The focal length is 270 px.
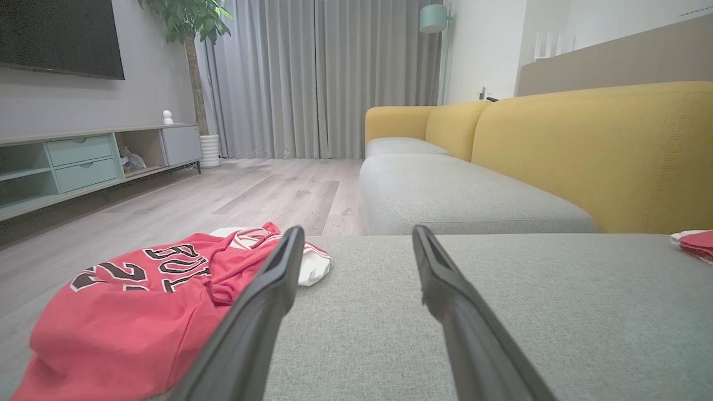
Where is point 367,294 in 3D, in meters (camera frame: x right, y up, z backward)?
(0.013, -0.094, -0.313)

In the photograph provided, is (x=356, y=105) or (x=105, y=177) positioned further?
(x=356, y=105)

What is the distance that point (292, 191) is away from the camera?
2.157 metres

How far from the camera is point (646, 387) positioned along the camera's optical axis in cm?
20.1

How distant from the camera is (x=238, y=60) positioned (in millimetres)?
3389

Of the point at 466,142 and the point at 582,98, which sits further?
the point at 466,142

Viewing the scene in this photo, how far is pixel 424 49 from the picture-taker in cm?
334.2

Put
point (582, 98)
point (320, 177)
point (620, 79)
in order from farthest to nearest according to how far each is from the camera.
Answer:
point (320, 177) → point (620, 79) → point (582, 98)

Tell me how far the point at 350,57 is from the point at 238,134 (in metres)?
1.776

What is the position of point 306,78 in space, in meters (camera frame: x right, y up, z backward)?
(-0.648, 1.713, -3.451)

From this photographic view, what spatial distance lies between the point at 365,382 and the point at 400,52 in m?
3.831

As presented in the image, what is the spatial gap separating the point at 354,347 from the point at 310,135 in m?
3.668

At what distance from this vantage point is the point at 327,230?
4.696ft

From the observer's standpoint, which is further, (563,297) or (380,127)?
(380,127)

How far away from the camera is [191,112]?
10.165 feet

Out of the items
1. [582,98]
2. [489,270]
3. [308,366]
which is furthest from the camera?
[582,98]

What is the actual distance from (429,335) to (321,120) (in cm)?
365.3

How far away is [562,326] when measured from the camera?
261mm

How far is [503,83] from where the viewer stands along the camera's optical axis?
1865 mm

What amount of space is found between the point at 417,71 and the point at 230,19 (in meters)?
2.383

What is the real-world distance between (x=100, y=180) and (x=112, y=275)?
196.9 centimetres

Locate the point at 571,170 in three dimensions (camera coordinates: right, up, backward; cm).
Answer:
(68.6, 13.5, -85.2)

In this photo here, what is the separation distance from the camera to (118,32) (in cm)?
209.7
